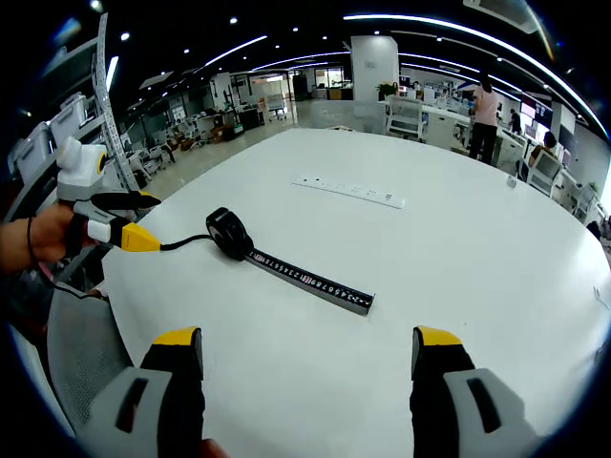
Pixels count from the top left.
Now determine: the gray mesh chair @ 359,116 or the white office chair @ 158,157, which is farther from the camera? the white office chair
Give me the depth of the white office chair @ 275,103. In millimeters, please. 4790 mm
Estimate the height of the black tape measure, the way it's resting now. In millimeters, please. 80 mm
